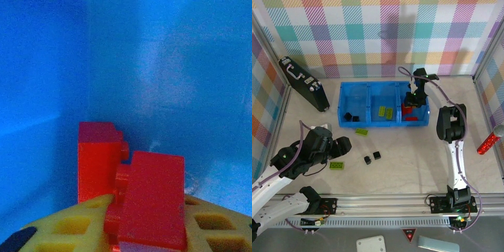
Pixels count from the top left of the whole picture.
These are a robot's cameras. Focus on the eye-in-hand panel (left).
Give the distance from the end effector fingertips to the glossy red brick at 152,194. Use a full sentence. From the fingertips, the distance to the glossy red brick at 152,194 comes to 3.0 centimetres.
